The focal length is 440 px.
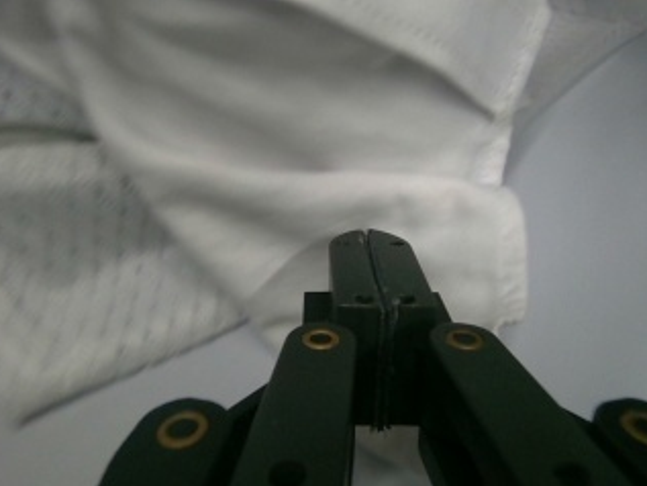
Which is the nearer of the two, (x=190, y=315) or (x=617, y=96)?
(x=190, y=315)

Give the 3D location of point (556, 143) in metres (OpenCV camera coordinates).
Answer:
(0.075, -0.032, 0.143)

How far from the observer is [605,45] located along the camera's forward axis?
164mm

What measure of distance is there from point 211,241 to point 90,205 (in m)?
0.029

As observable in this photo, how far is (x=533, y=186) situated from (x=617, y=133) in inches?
1.62

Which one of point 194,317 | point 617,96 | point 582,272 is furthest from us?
point 617,96

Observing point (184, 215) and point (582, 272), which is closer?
point (184, 215)

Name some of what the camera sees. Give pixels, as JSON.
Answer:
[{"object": "garment", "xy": [296, 152]}]

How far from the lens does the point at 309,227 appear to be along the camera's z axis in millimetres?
105

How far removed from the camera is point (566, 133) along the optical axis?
14.5 centimetres

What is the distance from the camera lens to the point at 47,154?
0.106 m

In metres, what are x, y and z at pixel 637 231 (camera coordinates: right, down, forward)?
(0.093, -0.003, 0.131)

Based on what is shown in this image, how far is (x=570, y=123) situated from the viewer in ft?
0.481

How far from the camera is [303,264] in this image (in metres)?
0.103

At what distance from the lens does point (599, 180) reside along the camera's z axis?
138 mm

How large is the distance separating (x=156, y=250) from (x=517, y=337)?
9.0 cm

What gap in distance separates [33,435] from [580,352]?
0.132 meters

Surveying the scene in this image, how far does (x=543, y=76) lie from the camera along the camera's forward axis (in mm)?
156
